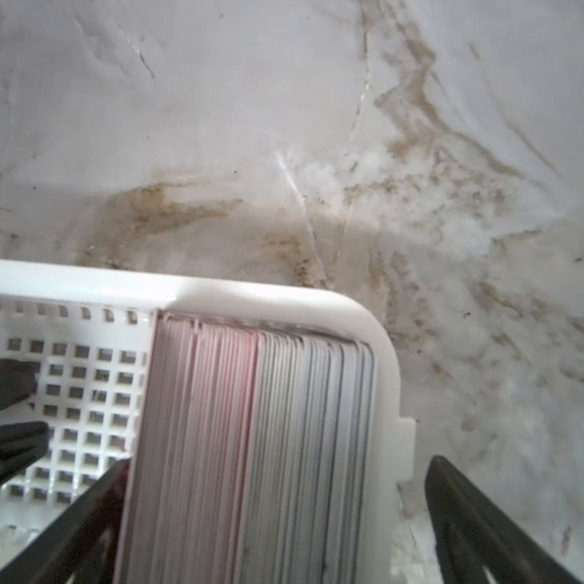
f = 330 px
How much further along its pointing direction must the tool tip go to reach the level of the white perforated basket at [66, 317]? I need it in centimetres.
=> 4.7 cm
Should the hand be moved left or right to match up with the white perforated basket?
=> left
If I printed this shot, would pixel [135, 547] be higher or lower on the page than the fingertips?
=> lower
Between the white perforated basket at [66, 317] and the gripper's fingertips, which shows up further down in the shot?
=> the gripper's fingertips
